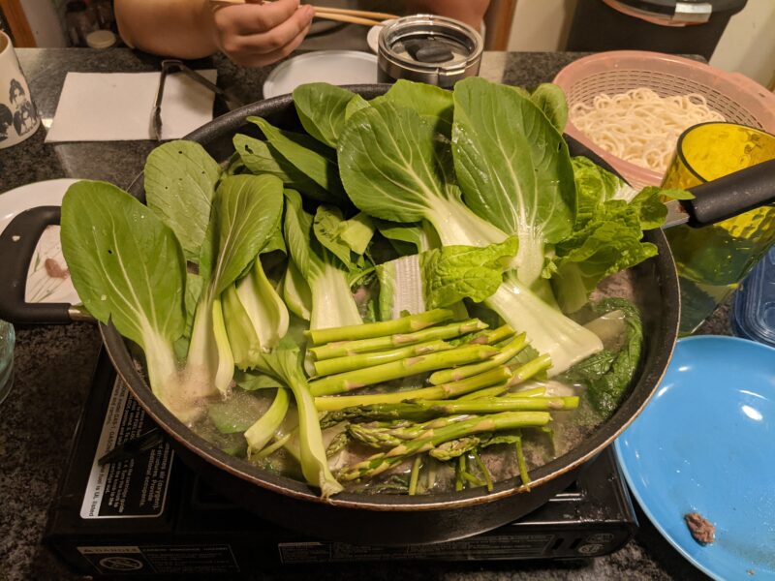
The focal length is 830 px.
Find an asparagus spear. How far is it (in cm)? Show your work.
Pixel: (464, 408)
Edge pixels: (346, 410), (576, 402)
Size in pixels = √((576 - 346)² + (410 - 402)²) = 230 px
Physical size ≈ 12.2 cm
Distance from the camera = focal length · physical size / size in pixels = 830 · 12.2 / 230 = 44.0 cm
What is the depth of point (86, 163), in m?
0.675
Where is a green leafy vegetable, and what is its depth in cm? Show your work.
Pixel: (428, 192)
Edge pixels: (353, 116), (585, 354)
Size in pixels = √((585 - 353)² + (354 - 116)²) = 332 px
Physical size ≈ 19.7 cm
Distance from the camera = focal length · physical size / size in pixels = 830 · 19.7 / 332 = 49.2 cm
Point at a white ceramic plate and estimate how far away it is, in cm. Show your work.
Pixel: (322, 71)
Edge pixels: (264, 81), (376, 62)
Size in pixels = √((376 - 264)² + (81 - 62)²) = 114 px
Physical size ≈ 10.1 cm
Distance from the camera = focal length · physical size / size in pixels = 830 · 10.1 / 114 = 73.5 cm
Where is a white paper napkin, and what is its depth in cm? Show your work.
Pixel: (129, 107)
Edge pixels: (55, 114), (214, 97)
Size in pixels = √((214 - 55)² + (114 - 97)²) = 160 px
Physical size ≈ 13.7 cm
Distance from the camera = focal length · physical size / size in pixels = 830 · 13.7 / 160 = 71.1 cm
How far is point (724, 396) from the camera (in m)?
0.544
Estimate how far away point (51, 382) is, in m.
0.547
